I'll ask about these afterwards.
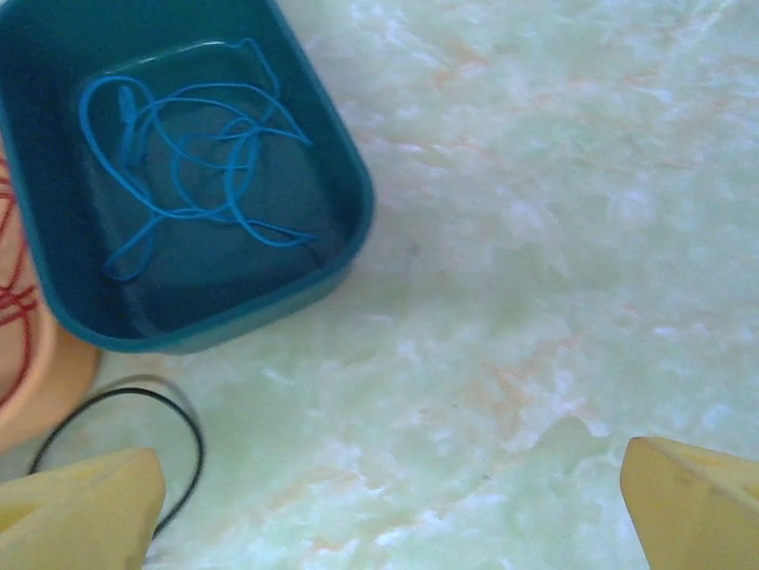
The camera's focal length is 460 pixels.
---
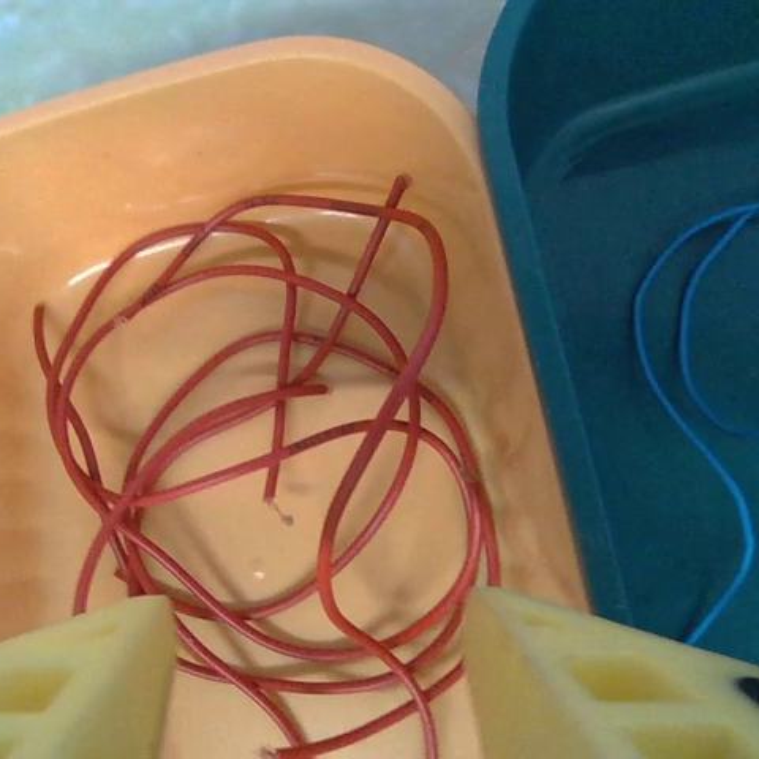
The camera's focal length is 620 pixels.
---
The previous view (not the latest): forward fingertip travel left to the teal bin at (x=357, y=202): 17.6 centimeters
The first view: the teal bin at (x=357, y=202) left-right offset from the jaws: left: 1.5 centimeters
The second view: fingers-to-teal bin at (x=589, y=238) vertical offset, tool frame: up: 3.6 centimeters
